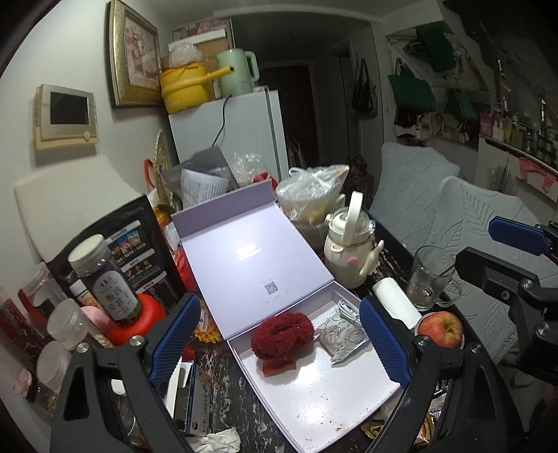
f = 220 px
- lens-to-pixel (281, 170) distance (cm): 101.9
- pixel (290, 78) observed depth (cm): 295.7
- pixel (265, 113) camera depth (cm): 85.3
